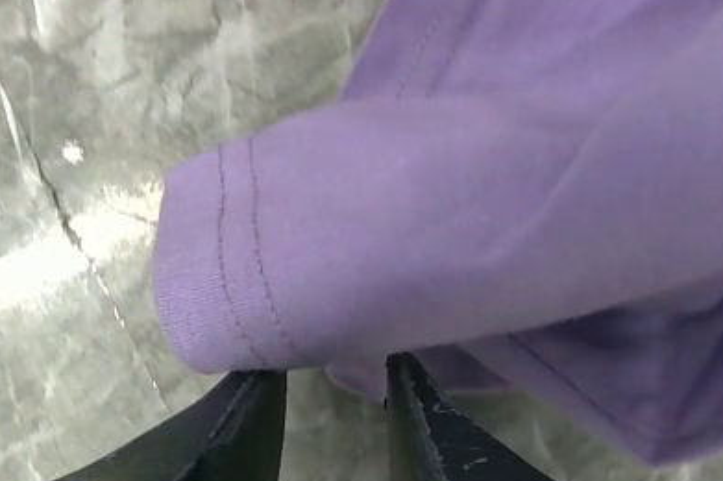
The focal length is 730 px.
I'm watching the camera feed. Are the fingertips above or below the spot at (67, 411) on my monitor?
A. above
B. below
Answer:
A
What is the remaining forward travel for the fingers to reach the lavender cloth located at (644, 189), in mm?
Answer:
8 millimeters.
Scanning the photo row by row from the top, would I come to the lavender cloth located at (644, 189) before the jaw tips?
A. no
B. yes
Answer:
B
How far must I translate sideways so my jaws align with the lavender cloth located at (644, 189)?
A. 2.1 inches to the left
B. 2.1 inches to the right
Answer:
B
